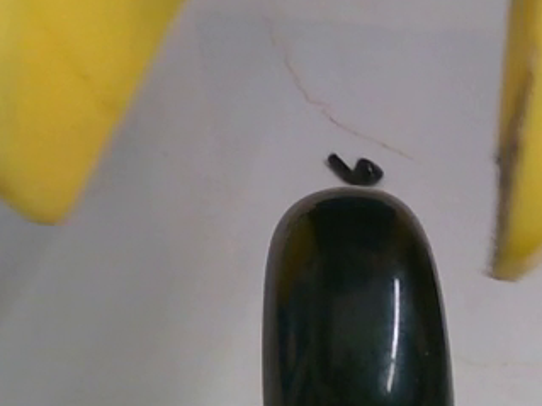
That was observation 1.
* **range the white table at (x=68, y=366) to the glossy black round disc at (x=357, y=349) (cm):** 23.7
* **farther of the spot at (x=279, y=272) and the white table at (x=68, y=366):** white table at (x=68, y=366)
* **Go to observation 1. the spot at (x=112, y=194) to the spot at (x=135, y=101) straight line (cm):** 8.4
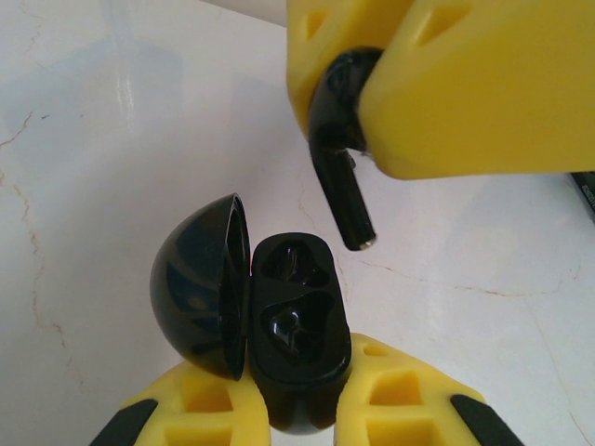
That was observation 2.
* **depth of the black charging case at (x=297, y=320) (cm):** 8.4
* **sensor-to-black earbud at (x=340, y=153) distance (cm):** 6.0
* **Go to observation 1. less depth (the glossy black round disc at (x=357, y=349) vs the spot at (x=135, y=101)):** glossy black round disc at (x=357, y=349)
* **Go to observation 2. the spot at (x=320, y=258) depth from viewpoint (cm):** 9.5
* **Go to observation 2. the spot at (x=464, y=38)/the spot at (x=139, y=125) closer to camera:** spot at (x=464, y=38)
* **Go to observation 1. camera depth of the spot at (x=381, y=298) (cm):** 6.6
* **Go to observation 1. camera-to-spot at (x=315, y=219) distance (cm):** 7.3
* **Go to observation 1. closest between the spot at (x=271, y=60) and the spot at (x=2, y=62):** spot at (x=2, y=62)
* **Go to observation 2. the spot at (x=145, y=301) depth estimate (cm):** 19.0
